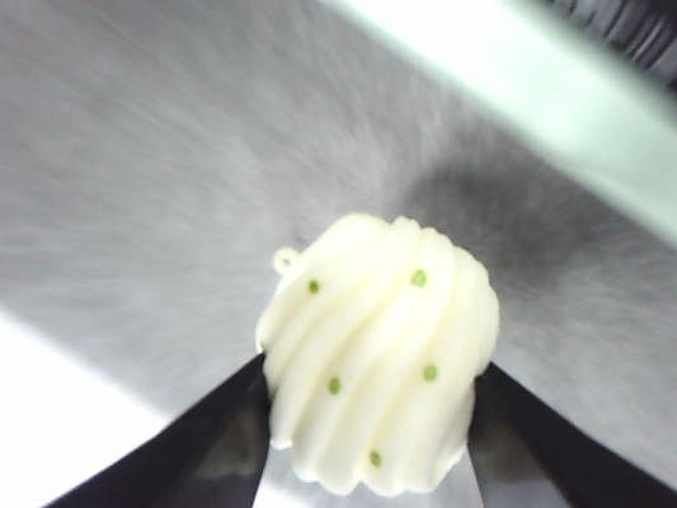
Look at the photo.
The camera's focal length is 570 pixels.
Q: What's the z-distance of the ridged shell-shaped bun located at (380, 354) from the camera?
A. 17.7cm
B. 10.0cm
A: B
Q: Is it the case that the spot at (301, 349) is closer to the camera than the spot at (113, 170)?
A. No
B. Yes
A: B
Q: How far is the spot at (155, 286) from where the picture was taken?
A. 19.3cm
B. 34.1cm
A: A
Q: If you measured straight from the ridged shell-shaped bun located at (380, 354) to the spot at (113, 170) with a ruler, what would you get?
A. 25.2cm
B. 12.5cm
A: B
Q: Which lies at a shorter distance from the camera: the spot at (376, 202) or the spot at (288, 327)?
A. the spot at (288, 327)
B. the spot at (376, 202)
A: A
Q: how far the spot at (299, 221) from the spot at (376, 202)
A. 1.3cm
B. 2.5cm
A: B
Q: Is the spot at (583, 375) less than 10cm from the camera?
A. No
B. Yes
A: A
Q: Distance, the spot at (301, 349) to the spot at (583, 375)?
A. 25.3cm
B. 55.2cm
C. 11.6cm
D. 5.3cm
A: C
